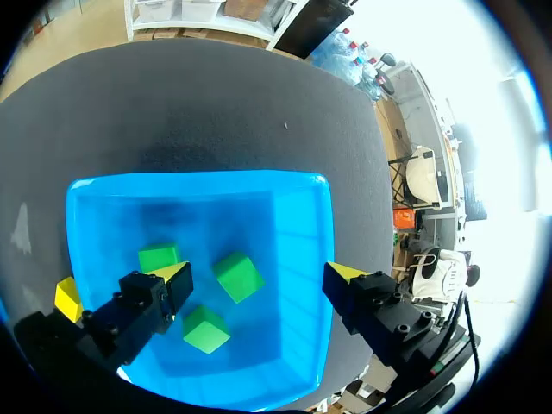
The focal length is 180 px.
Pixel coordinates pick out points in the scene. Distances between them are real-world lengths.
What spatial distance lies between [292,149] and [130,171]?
0.169 m

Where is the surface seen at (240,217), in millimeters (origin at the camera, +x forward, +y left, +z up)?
(163, 22, -15)

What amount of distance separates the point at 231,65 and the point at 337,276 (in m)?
0.240

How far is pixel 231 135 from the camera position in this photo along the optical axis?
0.172m

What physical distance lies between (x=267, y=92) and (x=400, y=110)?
2980mm

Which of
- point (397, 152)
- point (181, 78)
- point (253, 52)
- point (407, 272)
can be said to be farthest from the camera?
point (397, 152)

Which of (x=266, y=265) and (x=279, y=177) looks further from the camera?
(x=266, y=265)

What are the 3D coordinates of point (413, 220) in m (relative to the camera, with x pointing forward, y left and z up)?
(1.250, -1.365, -0.176)

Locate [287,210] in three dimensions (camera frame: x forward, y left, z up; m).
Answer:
(0.153, -0.020, -0.007)

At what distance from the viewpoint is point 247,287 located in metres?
0.130

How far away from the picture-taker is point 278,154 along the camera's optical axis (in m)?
0.190

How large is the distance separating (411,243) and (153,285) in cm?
230.9

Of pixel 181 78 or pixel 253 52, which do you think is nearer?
pixel 181 78

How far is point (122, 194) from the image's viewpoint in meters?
0.071

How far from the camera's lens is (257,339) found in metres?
0.158

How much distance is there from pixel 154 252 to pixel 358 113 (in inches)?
13.26

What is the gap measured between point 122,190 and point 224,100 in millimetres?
146

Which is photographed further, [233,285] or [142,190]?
[233,285]

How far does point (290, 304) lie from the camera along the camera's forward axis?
0.505ft

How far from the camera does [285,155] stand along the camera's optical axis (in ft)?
0.634

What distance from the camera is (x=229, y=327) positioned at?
0.150 meters

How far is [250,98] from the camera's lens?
182 mm

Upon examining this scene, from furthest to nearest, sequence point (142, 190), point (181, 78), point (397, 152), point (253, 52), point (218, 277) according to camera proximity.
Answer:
point (397, 152), point (253, 52), point (181, 78), point (218, 277), point (142, 190)
